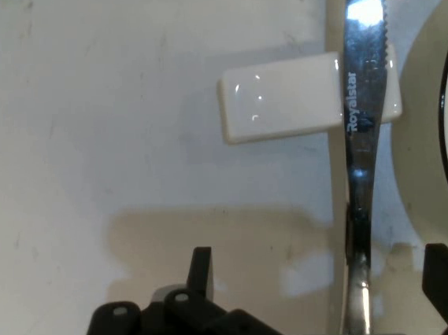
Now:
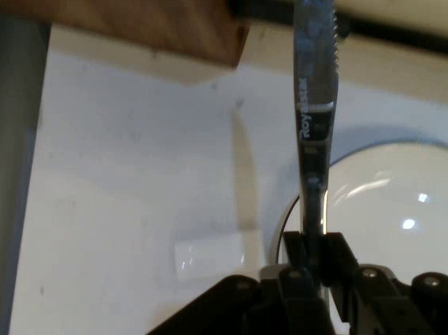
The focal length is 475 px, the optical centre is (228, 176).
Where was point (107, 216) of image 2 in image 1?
[95, 30]
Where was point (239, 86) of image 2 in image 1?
out of view
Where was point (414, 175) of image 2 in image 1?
out of view
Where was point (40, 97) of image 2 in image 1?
out of view
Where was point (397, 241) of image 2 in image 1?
out of view
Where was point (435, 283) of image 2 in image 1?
on the gripper
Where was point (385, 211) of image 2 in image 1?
out of view
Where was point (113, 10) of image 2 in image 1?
out of view
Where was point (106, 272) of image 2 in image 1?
[97, 129]
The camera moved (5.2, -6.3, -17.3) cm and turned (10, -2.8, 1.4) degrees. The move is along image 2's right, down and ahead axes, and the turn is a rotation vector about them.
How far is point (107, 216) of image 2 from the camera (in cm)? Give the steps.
In image 1: (95, 30)
Lens distortion: small
Corrected for the turn = (95, 30) rotated by (-10, 2.8, -1.4) degrees = (122, 121)
Parallax in y = 121 - 216 = -95 px
Pixels from centre = 121 - 176 = -55 px
Depth = (focal length * move down - pixels from centre * move ahead) / parallax = (475 * (-6.3) - (-55) * (-17.3)) / (-95) = (-2992.5 - 951.5) / (-95) = -3944 / (-95) = 41.5 cm
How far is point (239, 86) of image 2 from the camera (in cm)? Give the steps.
In image 1: out of view, so can't triangulate
Estimated depth ≈ 41.4 cm
